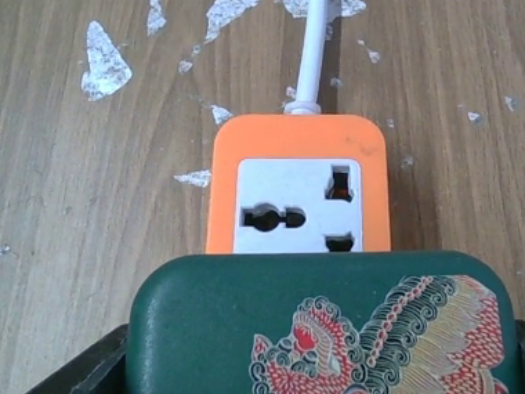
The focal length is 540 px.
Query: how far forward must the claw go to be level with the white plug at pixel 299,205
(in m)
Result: 0.055
